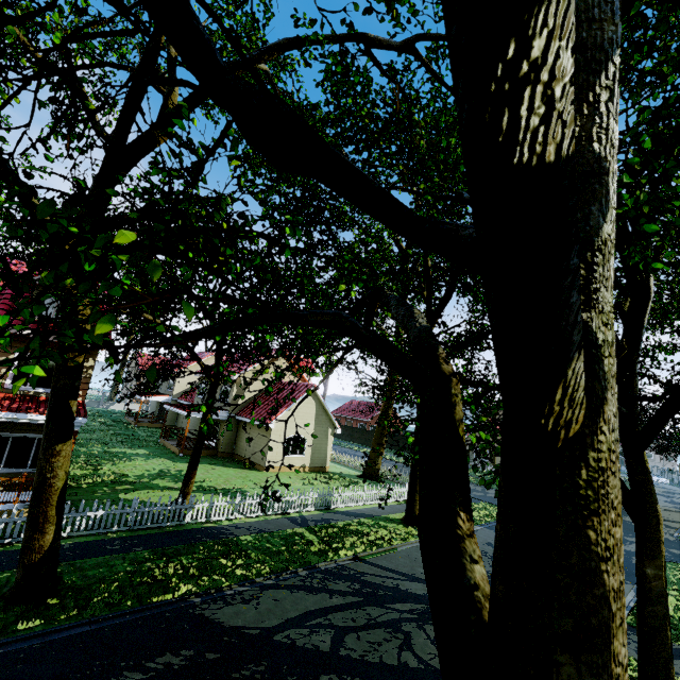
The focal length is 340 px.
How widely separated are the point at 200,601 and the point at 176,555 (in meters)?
2.51

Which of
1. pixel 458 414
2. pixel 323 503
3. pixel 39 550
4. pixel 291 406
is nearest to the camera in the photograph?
pixel 458 414

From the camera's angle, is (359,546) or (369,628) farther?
(359,546)

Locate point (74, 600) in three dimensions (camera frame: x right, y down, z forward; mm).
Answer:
(-6335, 6233, 8125)

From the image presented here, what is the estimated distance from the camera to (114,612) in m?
7.94

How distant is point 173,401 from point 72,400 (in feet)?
108

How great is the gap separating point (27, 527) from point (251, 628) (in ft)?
19.0

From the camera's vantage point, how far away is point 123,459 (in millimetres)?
21453

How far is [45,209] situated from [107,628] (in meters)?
9.51

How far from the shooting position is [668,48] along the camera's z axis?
4047 millimetres

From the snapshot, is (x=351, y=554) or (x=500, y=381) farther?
(x=351, y=554)

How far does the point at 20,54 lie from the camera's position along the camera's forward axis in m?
9.08

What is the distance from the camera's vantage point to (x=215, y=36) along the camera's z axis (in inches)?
443

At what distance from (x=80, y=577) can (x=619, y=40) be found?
44.4ft

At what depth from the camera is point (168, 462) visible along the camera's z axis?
22.4m

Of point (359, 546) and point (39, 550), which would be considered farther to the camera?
point (359, 546)

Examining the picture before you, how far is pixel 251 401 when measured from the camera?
2873cm

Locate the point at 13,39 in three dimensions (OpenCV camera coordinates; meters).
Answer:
(-7.82, -7.18, 8.13)

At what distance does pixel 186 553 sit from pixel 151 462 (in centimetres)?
1287

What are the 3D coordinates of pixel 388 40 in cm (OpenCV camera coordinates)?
(146, -900, 1023)

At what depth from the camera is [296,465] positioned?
25578 mm

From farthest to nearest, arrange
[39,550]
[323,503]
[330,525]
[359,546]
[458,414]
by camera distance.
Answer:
[323,503] → [330,525] → [359,546] → [39,550] → [458,414]

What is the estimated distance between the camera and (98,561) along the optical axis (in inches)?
386
